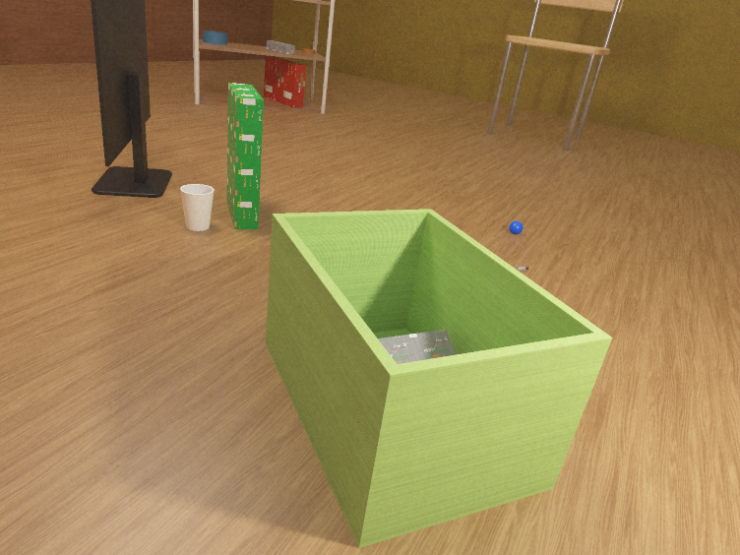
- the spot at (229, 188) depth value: 52 inches
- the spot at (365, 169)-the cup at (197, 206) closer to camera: the cup at (197, 206)
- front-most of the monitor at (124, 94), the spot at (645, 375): the spot at (645, 375)
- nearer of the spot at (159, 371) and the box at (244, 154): the spot at (159, 371)
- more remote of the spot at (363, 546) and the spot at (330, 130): the spot at (330, 130)
